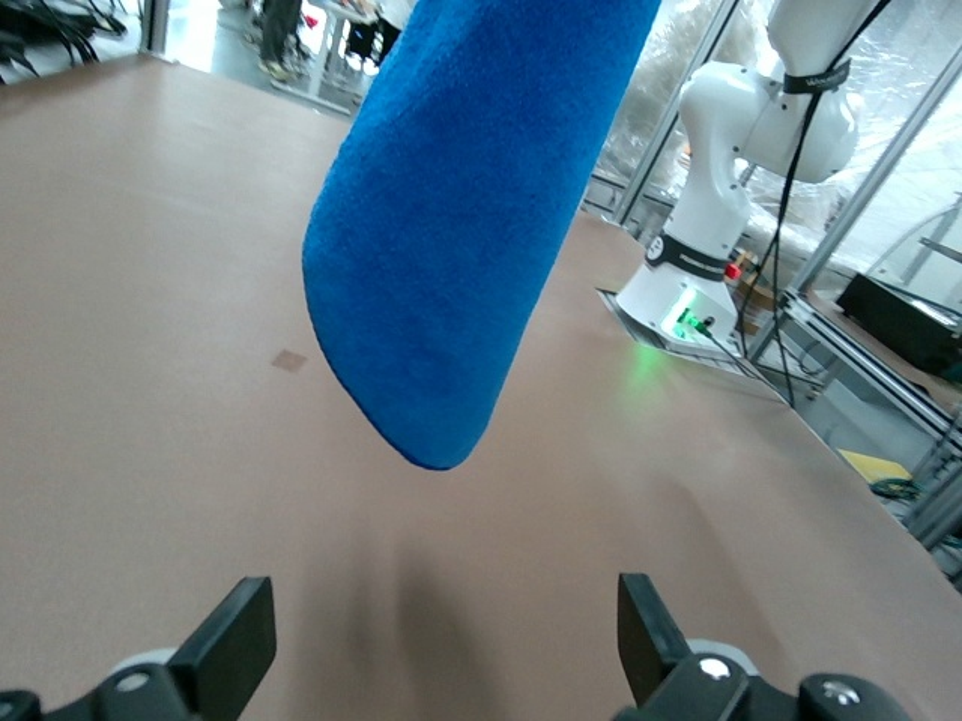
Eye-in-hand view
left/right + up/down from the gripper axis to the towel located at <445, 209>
Shift 0.4 cm left and 11.4 cm up.
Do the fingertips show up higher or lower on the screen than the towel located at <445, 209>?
The fingertips are lower in the image.
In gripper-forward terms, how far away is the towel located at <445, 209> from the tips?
It's 5.1 cm.
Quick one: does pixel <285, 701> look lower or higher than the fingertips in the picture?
In the picture, pixel <285, 701> appears lower than the fingertips.
